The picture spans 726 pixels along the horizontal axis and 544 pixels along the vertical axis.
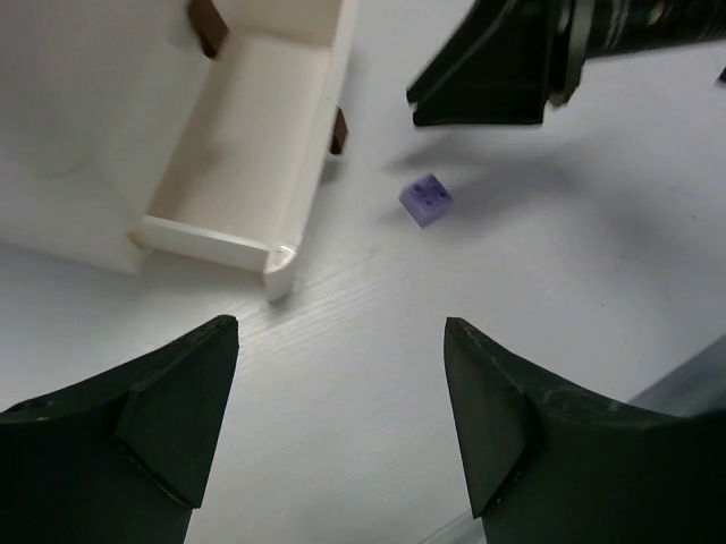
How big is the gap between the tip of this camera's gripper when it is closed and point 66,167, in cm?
14.2

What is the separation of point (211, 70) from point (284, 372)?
27.2cm

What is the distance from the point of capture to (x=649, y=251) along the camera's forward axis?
41.8 centimetres

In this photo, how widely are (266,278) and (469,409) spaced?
0.194 meters

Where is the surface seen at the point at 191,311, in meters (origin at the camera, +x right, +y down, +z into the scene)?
(-0.123, 0.026, 0.334)

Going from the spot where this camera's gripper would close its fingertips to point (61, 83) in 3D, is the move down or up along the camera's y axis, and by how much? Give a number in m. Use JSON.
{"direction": "up", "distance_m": 0.089}

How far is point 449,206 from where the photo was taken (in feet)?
1.302

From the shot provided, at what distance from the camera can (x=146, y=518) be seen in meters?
0.087

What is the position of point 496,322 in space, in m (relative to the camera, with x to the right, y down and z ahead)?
(0.118, 0.038, 0.371)

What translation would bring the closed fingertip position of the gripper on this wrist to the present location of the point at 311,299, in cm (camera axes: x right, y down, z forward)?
(-2.9, 0.2, 20.2)

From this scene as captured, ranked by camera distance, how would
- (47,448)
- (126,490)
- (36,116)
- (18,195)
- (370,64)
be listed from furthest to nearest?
(370,64) > (18,195) > (36,116) > (126,490) > (47,448)

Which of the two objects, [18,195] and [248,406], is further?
[248,406]

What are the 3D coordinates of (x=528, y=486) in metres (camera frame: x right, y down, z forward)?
(0.030, 0.036, 0.076)

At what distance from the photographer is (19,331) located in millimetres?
311

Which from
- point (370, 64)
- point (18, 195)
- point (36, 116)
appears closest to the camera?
point (36, 116)

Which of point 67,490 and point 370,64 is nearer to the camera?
point 67,490

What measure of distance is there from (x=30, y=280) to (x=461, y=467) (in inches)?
13.66

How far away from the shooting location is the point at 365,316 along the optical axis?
0.354 m

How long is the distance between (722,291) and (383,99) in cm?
36.9

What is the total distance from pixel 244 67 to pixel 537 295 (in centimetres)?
33.1

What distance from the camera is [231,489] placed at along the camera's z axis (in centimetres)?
30.4

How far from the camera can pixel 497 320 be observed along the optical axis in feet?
1.220

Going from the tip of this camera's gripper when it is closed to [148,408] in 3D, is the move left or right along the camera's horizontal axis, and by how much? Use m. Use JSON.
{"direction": "left", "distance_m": 0.035}

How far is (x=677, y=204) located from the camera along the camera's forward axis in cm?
44.0

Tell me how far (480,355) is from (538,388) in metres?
0.021

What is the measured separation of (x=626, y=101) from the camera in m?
0.471

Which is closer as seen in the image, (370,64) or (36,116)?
(36,116)
